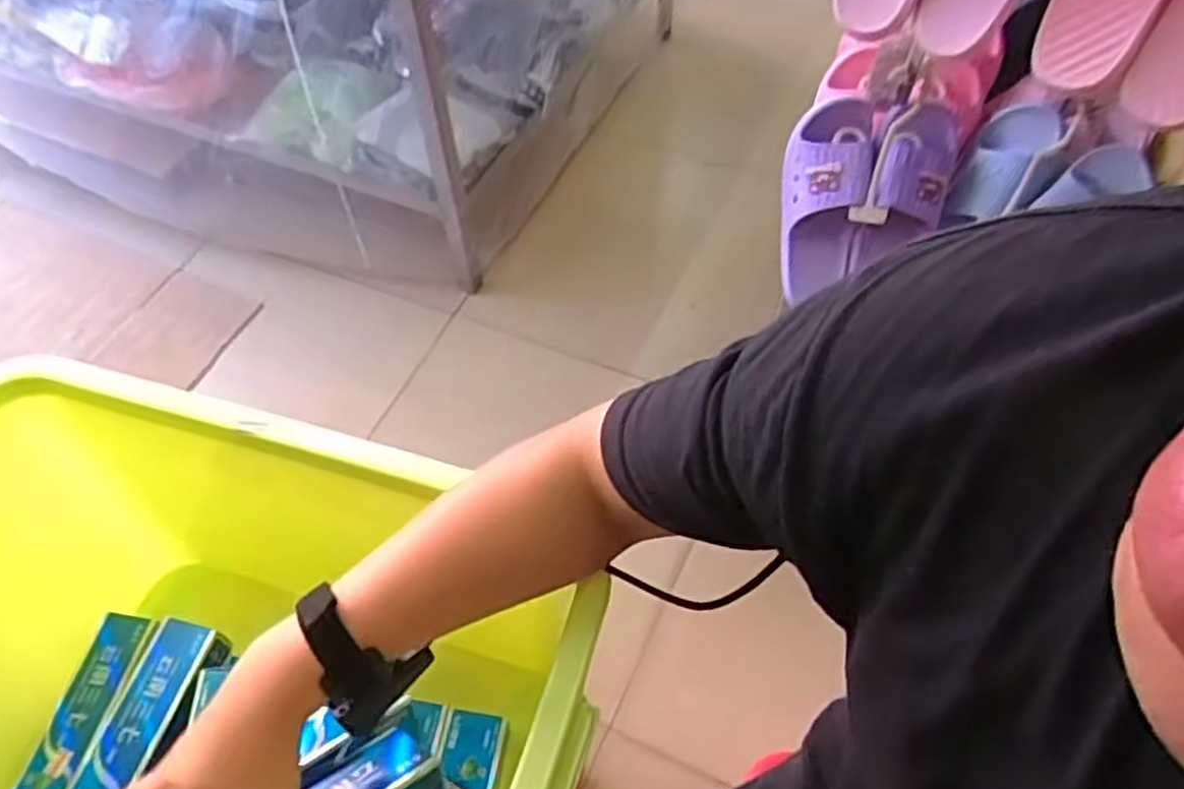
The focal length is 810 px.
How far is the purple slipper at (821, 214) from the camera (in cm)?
92.3
